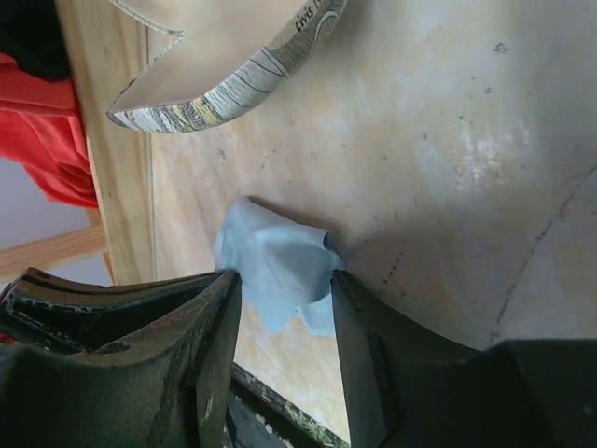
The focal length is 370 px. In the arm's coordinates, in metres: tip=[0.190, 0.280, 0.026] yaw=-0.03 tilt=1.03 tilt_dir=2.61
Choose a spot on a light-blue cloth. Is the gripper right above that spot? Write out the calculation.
Light-blue cloth: pixel (284, 260)
Where the gripper would land: (307, 270)
Error right in the image ≈ -0.012 m
Error up in the image ≈ 0.000 m
Image right, in the arm's axes = (cos(yaw), sin(yaw)) = (cos(-0.03), sin(-0.03)) = (1.000, -0.030)
Image up, in the arm's axes = (-sin(yaw), cos(yaw)) = (0.030, 1.000)
Move = error right × image right + error up × image up = -0.012 × (1.000, -0.030) + 0.000 × (0.030, 1.000) = (-0.012, 0.000) m
Target = tip + move = (0.190, 0.280) + (-0.012, 0.000) = (0.178, 0.280) m
Distance to move = √((-0.012)² + 0.000²) = 0.012 m
Lined up (within 0.02 m)? 0.012 < 0.02, so yes
